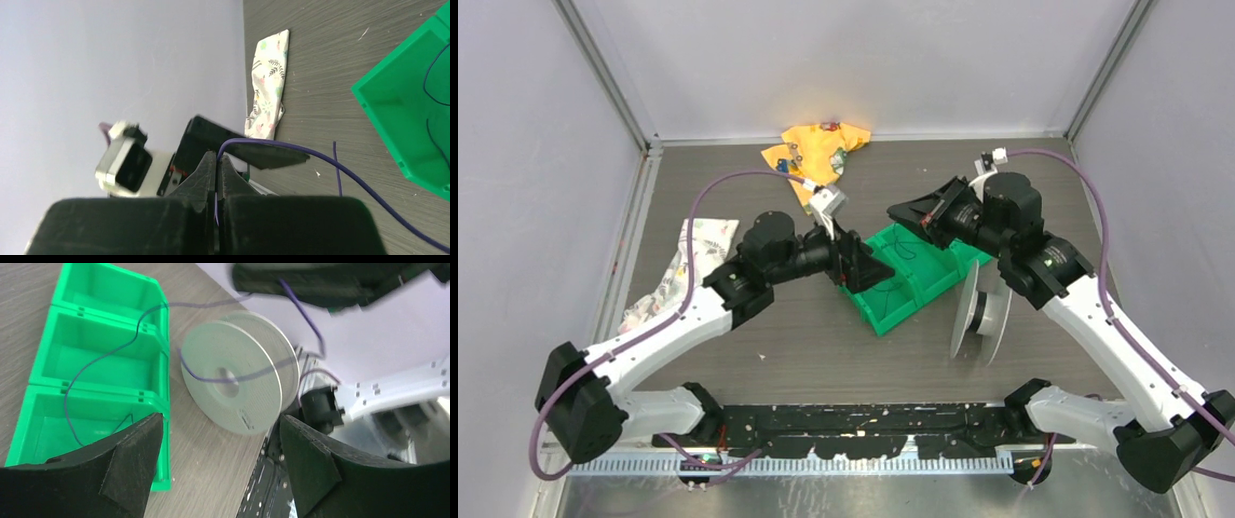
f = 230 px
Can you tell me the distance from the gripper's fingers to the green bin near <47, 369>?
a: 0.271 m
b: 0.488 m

a

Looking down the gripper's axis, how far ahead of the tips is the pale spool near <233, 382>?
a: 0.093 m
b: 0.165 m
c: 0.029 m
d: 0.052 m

b

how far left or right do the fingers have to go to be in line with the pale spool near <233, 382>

0.017 m right

